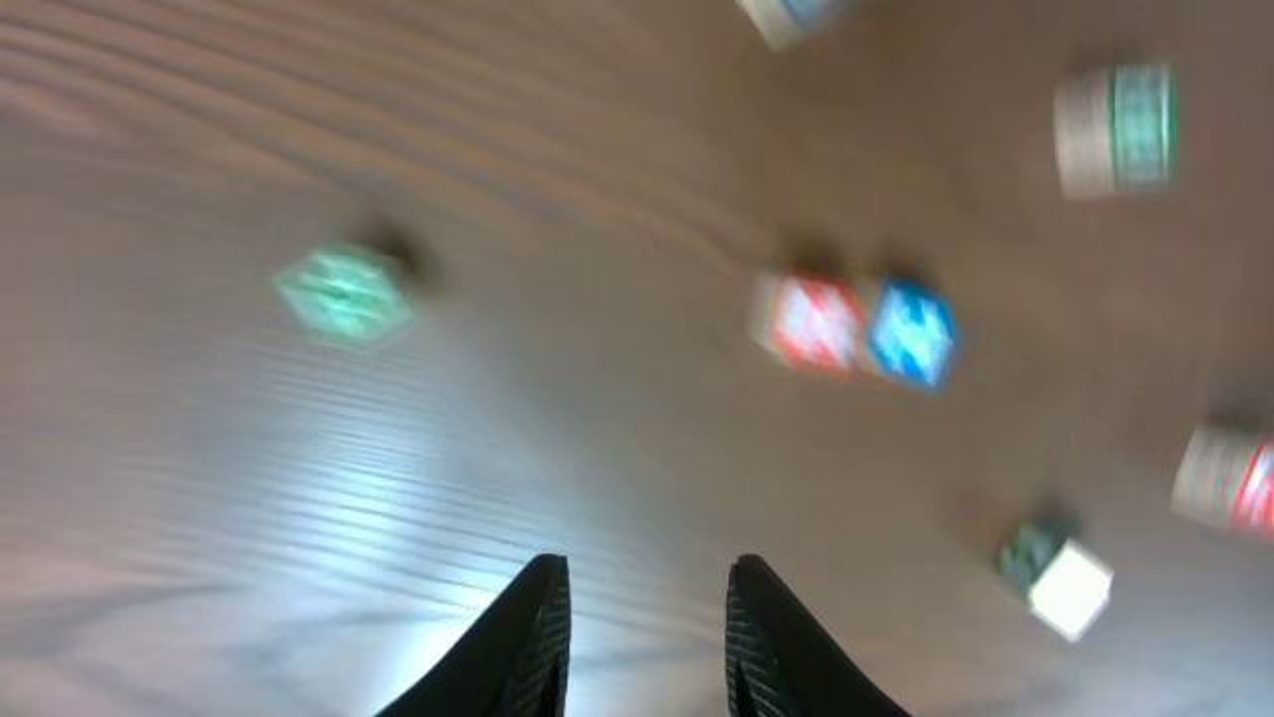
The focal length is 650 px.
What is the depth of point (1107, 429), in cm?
31.5
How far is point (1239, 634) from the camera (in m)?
0.338
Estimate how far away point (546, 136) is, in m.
0.272
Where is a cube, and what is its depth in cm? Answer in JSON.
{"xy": [339, 289], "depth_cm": 24.4}
